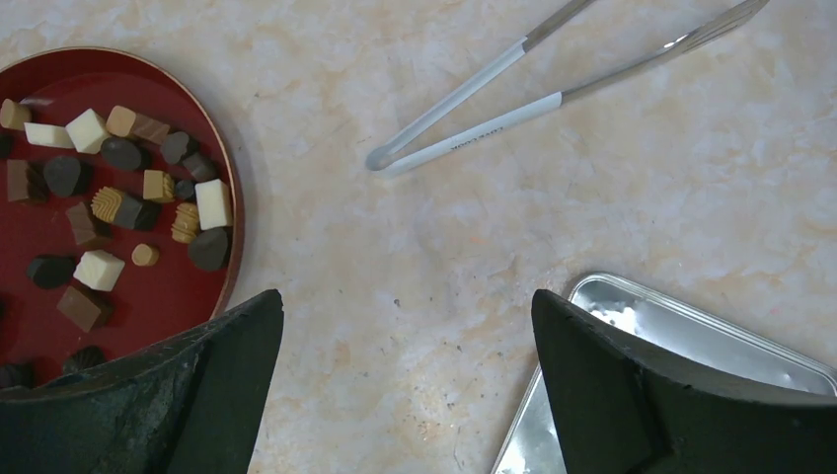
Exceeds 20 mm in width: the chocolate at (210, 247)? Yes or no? Yes
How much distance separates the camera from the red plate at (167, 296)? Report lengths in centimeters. About 34 cm
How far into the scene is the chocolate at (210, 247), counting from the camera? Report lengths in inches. About 13 in
